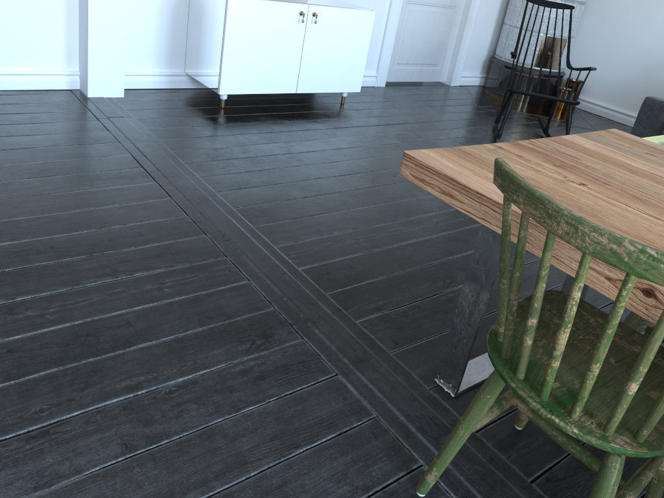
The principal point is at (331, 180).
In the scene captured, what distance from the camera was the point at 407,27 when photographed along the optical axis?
5.28 meters

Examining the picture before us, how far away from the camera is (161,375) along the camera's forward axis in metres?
1.53

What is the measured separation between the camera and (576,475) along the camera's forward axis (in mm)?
1457

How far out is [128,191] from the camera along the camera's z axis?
249 cm

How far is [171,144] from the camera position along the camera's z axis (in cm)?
308

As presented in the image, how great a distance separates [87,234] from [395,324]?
3.84 feet

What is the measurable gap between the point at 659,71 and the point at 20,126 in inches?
206

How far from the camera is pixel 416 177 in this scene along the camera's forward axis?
1.31 m

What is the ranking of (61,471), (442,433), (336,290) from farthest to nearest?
1. (336,290)
2. (442,433)
3. (61,471)

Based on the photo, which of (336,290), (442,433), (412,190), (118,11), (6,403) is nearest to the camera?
(6,403)

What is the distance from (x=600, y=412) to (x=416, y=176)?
0.59 metres

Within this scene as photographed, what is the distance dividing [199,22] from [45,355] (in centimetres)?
275

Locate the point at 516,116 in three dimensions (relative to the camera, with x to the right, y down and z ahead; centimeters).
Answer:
(165, -58, 510)

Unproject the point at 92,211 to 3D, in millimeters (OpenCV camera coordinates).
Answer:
(-955, 123, 2276)

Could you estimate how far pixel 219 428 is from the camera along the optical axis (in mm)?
1405

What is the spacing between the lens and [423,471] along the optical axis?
139 cm

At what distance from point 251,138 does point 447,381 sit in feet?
6.83

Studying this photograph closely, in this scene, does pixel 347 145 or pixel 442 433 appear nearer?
pixel 442 433

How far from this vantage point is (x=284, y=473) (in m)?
1.32

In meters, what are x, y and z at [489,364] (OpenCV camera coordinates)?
(0.49, 0.57, 1.79)

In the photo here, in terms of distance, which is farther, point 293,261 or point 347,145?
point 347,145

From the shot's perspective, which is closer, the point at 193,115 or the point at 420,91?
the point at 193,115

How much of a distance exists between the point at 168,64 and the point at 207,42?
419mm
